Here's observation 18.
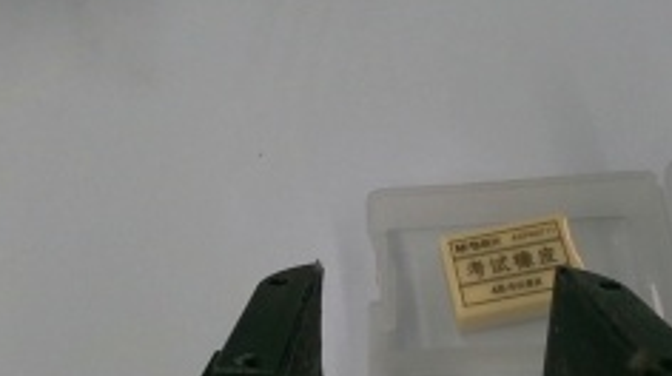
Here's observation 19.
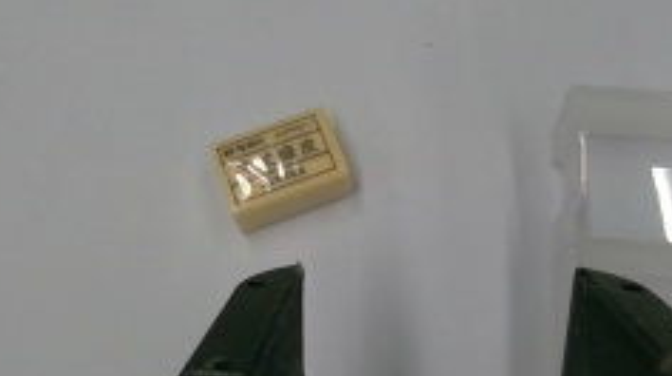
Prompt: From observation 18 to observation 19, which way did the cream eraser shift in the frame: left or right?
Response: Left

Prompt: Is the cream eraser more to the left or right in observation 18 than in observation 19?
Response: Right

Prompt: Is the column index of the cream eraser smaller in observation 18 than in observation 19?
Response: No

